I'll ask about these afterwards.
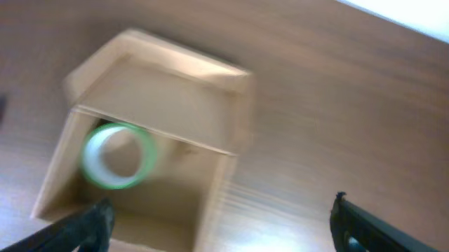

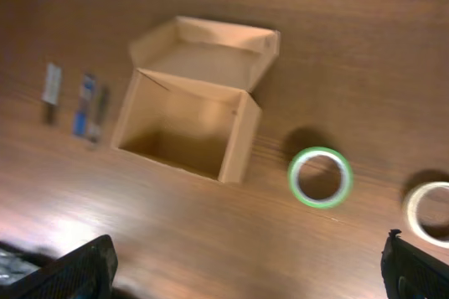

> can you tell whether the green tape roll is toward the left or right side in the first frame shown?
Left
